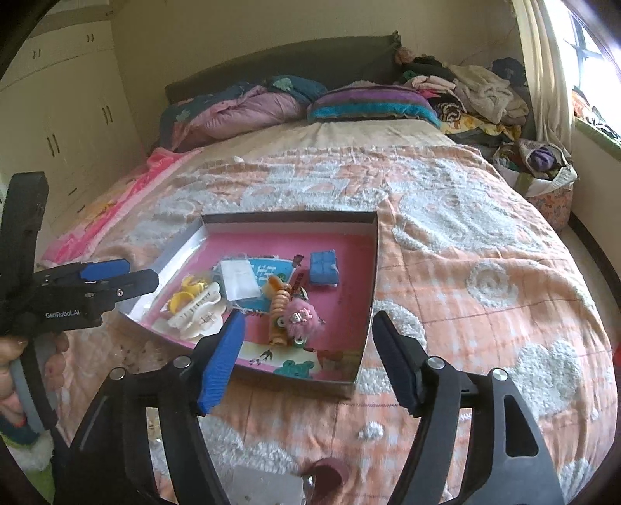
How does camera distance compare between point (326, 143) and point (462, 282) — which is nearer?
point (462, 282)

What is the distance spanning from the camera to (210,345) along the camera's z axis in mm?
88

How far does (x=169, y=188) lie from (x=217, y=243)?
0.471m

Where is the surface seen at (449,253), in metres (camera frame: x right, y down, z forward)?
(0.179, -0.001, 0.265)

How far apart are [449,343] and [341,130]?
2.849 feet

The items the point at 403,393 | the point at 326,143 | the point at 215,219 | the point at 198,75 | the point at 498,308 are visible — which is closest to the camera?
the point at 403,393

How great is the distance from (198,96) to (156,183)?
2.656 ft

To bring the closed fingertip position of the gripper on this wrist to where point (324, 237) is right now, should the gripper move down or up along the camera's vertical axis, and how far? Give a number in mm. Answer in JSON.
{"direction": "up", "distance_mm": 60}

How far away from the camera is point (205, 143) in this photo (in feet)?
3.845

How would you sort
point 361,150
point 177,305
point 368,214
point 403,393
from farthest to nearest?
point 361,150 > point 368,214 > point 177,305 > point 403,393

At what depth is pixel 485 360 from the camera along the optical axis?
0.159m

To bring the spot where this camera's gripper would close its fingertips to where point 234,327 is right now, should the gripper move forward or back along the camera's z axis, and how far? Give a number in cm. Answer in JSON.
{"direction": "back", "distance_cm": 2.2}

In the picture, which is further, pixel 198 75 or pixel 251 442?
pixel 198 75

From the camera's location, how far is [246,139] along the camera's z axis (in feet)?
3.396

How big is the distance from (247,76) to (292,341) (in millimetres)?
2165

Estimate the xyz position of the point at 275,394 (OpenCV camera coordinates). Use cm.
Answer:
(-2.9, 12.2, 18.2)

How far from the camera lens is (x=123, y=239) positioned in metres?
0.480

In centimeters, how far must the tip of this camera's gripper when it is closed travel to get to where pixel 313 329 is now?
7.8

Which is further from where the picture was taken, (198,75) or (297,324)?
(198,75)

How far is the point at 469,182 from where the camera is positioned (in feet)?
1.319

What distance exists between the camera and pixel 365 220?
1.024ft

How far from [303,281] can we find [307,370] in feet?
0.356

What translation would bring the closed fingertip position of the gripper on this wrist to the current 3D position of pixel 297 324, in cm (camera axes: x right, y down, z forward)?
(-1.0, 2.4, 7.2)

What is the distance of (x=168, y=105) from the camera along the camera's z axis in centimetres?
183.0

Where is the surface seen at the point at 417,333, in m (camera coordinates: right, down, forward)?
(0.101, 0.073, 0.197)

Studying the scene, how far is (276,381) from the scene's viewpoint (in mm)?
174

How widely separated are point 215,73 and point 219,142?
3.831 feet
